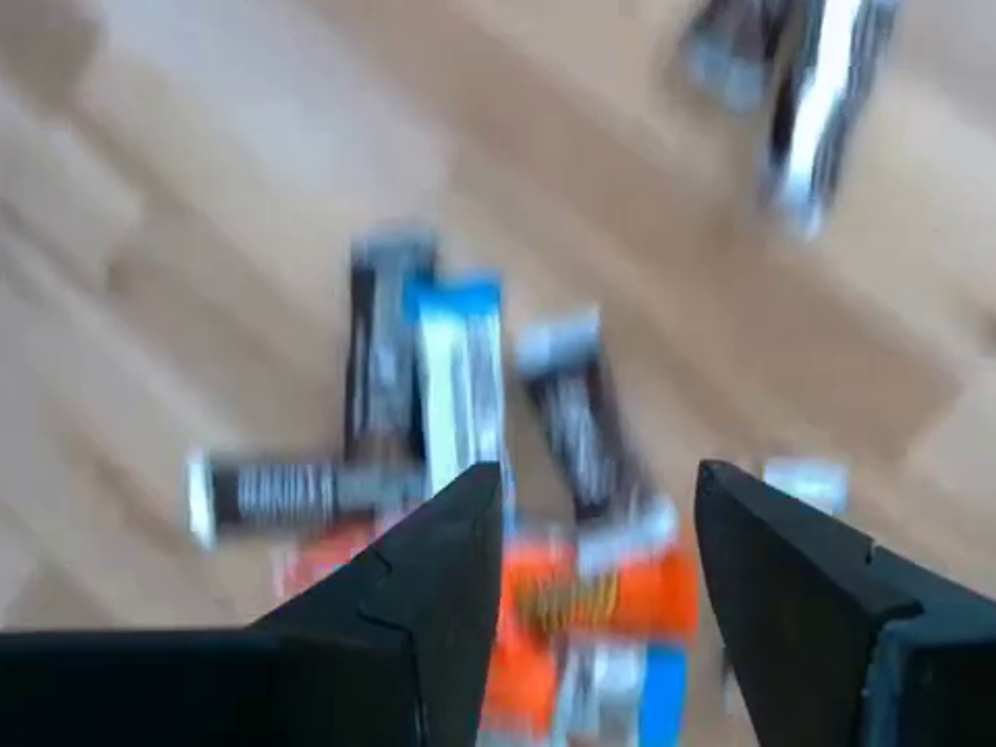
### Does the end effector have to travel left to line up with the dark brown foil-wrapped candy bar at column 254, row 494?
yes

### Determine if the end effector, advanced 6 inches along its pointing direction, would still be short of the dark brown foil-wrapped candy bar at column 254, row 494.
no

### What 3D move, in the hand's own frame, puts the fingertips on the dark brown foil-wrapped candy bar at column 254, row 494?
4.4 inches to the left / 2.6 inches down / 4.2 inches forward

